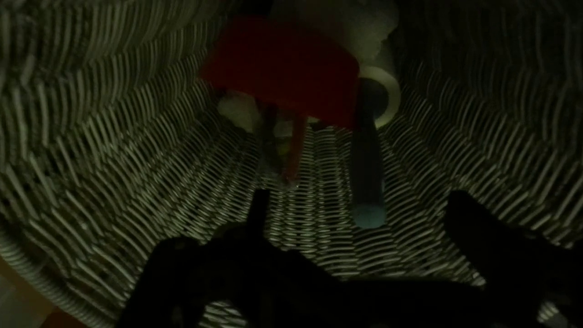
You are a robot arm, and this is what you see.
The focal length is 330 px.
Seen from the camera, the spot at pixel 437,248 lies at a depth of 0.232 m.
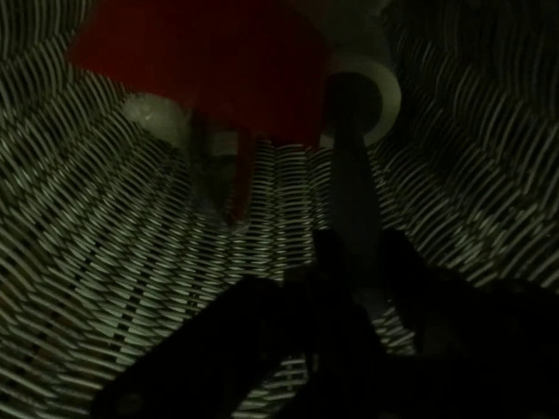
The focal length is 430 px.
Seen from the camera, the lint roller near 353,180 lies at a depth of 0.177 m.
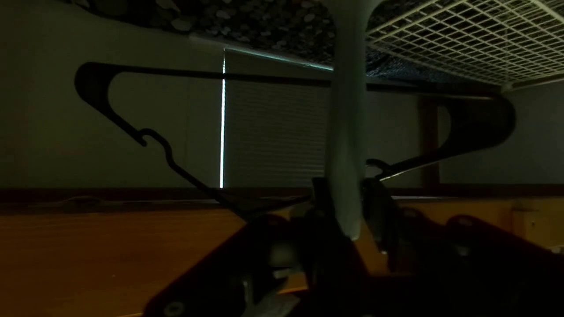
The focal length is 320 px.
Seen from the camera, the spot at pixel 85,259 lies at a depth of 0.273 m.
